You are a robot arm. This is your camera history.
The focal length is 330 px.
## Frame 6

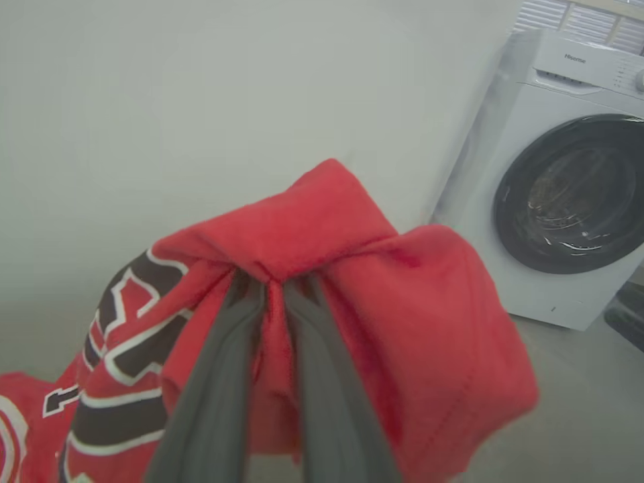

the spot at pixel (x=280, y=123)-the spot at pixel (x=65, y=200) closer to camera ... the spot at pixel (x=65, y=200)
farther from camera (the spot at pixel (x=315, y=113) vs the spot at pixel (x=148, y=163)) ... the spot at pixel (x=315, y=113)
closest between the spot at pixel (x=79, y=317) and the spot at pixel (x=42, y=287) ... the spot at pixel (x=79, y=317)
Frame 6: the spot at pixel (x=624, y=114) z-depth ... 67.5 cm
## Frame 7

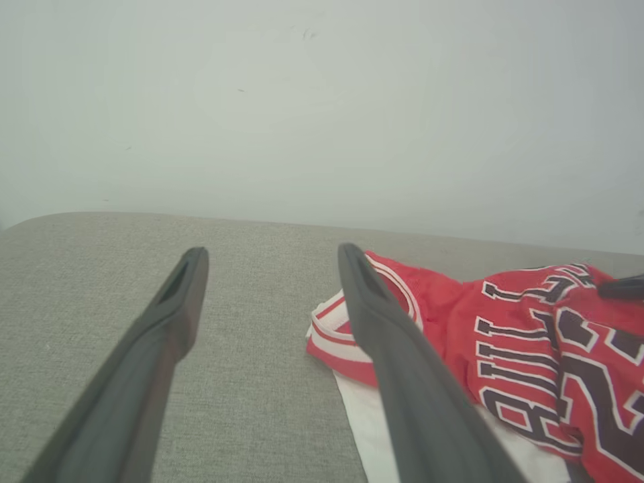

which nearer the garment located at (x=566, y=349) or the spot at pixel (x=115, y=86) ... the garment located at (x=566, y=349)
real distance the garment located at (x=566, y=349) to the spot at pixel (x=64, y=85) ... 75.1 cm
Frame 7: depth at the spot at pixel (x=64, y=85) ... 51.0 cm
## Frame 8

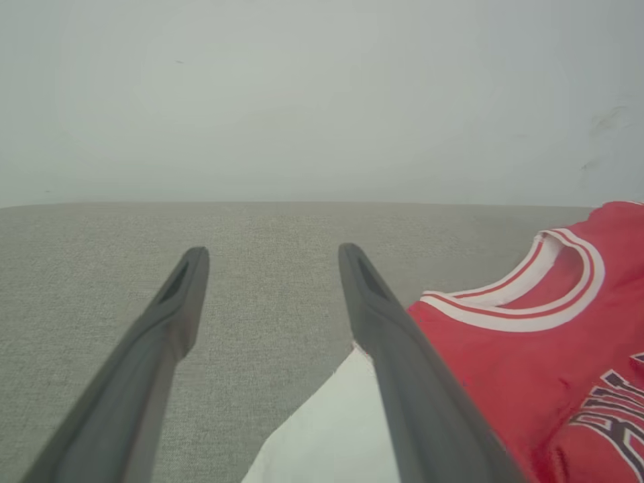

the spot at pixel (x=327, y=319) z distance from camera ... 27.9 cm
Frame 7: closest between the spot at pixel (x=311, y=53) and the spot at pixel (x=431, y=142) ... the spot at pixel (x=311, y=53)
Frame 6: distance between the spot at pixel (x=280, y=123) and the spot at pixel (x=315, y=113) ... 8.4 cm
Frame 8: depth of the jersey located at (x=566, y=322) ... 25.9 cm
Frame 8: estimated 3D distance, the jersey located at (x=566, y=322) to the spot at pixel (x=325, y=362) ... 18.3 cm
